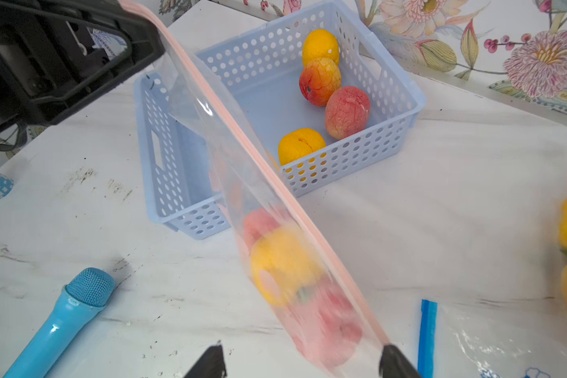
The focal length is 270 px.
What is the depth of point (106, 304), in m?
0.347
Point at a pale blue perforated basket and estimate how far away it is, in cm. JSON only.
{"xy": [256, 63], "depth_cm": 44.6}
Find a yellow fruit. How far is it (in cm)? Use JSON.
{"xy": [320, 44], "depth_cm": 40.8}
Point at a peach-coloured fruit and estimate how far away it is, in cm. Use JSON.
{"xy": [347, 114], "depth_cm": 35.6}
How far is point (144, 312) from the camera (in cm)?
33.5
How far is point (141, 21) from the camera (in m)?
0.122
